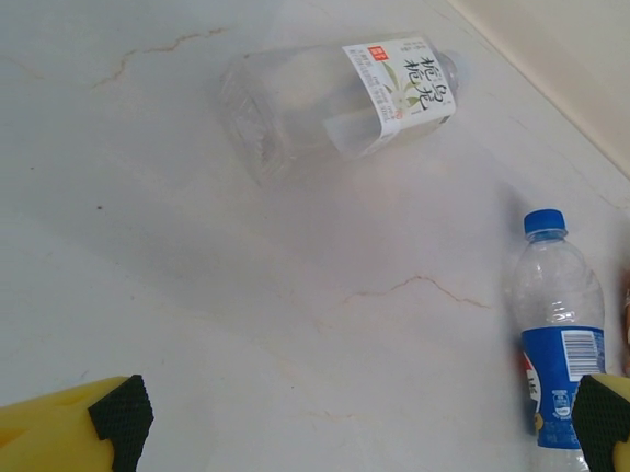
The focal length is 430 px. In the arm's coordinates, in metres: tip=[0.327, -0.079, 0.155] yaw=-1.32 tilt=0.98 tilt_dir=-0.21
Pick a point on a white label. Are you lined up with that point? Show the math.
White label: pixel (402, 76)
Where the gripper would land, going straight down: (198, 408)
Error right in the picture ≈ 0.090 m
Error up in the picture ≈ 0.198 m
Picture right, in the arm's axes = (cos(yaw), sin(yaw)) = (cos(-1.32), sin(-1.32)) = (0.248, -0.969)
Picture up, in the arm's axes = (-sin(yaw), cos(yaw)) = (0.969, 0.248)
Move = error right · picture right + error up · picture up = 0.090 · (0.248, -0.969) + 0.198 · (0.969, 0.248) = (0.214, -0.038) m
New position = tip + move = (0.327, -0.079) + (0.214, -0.038) = (0.541, -0.117) m
Length of the move = √(0.214² + (-0.038)²) = 0.217 m
Lined up (within 0.02 m)? 0.217 ≥ 0.02, so no
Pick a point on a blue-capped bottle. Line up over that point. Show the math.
Blue-capped bottle: pixel (556, 291)
Where the gripper would land, going straight down: (198, 408)
Error right in the picture ≈ 0.225 m
Error up in the picture ≈ 0.075 m
Picture right, in the arm's axes = (cos(yaw), sin(yaw)) = (cos(-1.32), sin(-1.32)) = (0.248, -0.969)
Picture up, in the arm's axes = (-sin(yaw), cos(yaw)) = (0.969, 0.248)
Move = error right · picture right + error up · picture up = 0.225 · (0.248, -0.969) + 0.075 · (0.969, 0.248) = (0.128, -0.199) m
New position = tip + move = (0.327, -0.079) + (0.128, -0.199) = (0.455, -0.278) m
Length of the move = √(0.128² + (-0.199)²) = 0.237 m
Lined up before moving (within 0.02 m)? 0.237 ≥ 0.02, so no
